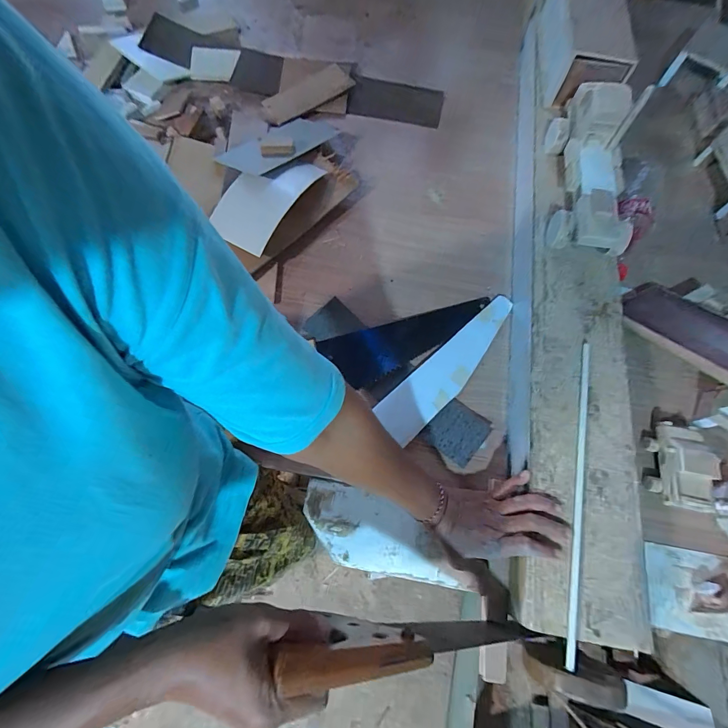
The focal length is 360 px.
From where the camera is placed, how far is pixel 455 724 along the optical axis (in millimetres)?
934

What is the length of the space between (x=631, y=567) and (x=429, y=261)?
453 millimetres

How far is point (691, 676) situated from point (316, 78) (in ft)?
5.262

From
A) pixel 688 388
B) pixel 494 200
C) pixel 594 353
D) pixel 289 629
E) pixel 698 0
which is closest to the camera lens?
pixel 289 629

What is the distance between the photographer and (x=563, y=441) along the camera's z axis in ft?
1.316

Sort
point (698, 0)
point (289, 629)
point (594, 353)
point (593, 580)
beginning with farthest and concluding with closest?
1. point (698, 0)
2. point (594, 353)
3. point (593, 580)
4. point (289, 629)

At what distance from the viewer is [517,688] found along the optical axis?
1.007 metres

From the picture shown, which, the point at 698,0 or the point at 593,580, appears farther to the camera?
the point at 698,0

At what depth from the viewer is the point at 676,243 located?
0.608 metres

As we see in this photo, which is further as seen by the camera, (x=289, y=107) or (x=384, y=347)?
(x=289, y=107)

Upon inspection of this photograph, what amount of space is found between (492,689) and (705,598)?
2.978ft

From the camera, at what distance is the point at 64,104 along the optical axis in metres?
0.110

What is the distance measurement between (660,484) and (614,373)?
0.505 feet

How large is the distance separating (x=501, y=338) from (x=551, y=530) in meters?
0.261

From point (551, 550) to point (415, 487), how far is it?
0.150 metres

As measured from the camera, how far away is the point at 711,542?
443 millimetres

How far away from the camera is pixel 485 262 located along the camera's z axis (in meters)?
0.571

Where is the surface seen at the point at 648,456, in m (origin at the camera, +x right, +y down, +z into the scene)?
(0.371, 0.120, 0.464)

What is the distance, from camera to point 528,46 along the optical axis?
757mm

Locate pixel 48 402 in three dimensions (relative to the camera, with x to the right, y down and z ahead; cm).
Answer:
(-11.9, 1.4, 13.6)

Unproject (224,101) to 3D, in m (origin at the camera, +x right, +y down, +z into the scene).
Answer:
(-0.267, -0.506, 0.691)

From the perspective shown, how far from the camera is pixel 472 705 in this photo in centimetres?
94.2
